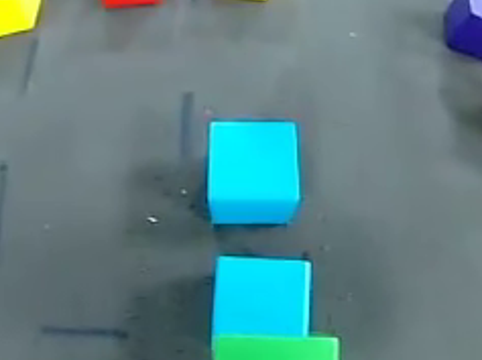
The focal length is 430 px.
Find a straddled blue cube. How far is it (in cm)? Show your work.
Pixel: (255, 182)
Edge pixels: (208, 172), (297, 172)
Apparent span = 297 − 208 = 89 px
Physical span ≈ 3.0 cm
Distance from the camera = focal length × physical span / apparent span = 430 × 3.0 / 89 = 14.5 cm
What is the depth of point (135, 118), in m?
0.17
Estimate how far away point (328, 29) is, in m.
0.20
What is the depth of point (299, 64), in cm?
18.8
